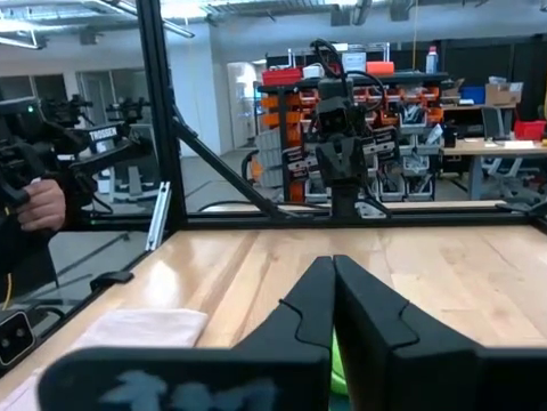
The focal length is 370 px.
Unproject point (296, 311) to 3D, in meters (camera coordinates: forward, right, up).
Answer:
(0.069, 0.004, -0.020)

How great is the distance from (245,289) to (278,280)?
52 mm

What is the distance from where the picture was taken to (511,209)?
71.7 cm

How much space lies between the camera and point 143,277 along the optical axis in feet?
1.931

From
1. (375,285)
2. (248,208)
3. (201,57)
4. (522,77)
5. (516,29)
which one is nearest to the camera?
(375,285)

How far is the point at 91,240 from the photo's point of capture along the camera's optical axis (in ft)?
11.432

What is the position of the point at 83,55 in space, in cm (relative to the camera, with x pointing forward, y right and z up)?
(486.4, -243.3, 192.6)

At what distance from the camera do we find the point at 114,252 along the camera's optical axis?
3.170m

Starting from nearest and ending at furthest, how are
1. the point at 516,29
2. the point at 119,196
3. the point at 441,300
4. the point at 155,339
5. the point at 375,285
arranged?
1. the point at 375,285
2. the point at 155,339
3. the point at 441,300
4. the point at 119,196
5. the point at 516,29

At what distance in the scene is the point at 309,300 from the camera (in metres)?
0.073

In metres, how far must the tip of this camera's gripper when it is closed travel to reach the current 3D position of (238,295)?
0.422

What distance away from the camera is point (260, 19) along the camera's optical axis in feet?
15.731

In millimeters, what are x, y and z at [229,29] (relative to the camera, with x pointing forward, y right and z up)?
(4873, -569, 2310)

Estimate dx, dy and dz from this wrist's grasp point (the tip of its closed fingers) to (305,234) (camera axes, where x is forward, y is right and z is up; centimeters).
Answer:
(61.8, 4.8, -3.8)

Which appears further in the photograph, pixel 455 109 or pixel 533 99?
pixel 533 99

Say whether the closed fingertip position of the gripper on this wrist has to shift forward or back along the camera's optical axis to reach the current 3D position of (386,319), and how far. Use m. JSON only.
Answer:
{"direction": "back", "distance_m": 0.043}

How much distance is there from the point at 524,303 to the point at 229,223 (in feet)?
1.785

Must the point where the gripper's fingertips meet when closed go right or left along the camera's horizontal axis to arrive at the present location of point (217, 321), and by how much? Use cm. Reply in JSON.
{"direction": "left", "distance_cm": 8.5}

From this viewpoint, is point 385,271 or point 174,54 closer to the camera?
point 385,271

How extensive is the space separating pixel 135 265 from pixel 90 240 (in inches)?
126.30

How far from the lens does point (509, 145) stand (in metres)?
2.200

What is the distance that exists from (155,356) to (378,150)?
0.573 metres

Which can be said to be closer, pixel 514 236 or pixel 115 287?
pixel 115 287

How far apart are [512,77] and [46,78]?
558.2 centimetres

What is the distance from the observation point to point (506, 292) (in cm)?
45.7

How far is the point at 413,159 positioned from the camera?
215.9 centimetres

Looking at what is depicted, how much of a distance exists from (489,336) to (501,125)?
3.139m
